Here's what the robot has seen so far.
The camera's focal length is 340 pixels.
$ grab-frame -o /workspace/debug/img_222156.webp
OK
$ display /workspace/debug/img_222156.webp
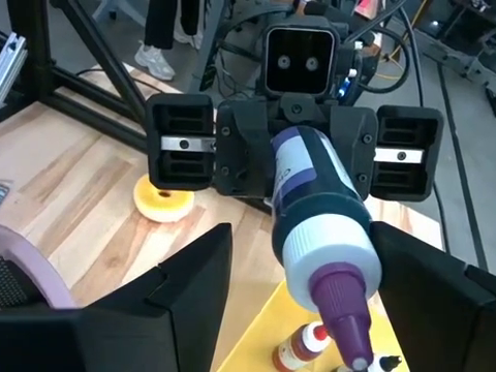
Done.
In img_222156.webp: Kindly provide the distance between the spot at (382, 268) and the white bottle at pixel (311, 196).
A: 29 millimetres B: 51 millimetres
A: 29 millimetres

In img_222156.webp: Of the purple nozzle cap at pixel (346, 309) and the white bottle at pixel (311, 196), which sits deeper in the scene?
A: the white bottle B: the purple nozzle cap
A: the white bottle

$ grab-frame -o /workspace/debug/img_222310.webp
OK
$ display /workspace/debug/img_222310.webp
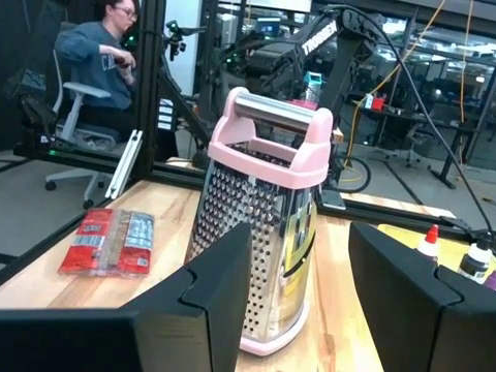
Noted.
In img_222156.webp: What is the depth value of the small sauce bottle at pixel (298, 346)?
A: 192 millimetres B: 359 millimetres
B: 359 millimetres

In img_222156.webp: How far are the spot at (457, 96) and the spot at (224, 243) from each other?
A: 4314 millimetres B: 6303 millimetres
A: 4314 millimetres

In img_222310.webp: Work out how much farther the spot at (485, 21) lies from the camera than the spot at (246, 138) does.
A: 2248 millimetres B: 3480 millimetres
B: 3480 millimetres

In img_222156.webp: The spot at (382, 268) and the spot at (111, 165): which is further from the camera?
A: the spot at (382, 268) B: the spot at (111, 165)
B: the spot at (111, 165)

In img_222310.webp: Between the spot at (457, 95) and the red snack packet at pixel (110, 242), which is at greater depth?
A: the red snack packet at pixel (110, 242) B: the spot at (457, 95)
B: the spot at (457, 95)

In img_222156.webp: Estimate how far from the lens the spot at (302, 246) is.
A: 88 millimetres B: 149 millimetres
A: 88 millimetres

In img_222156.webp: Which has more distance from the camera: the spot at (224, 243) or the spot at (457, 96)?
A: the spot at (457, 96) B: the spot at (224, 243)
A: the spot at (457, 96)

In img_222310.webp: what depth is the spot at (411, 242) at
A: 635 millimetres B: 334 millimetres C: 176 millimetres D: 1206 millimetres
A: 635 millimetres

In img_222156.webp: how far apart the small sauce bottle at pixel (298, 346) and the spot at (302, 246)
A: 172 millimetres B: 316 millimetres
B: 316 millimetres

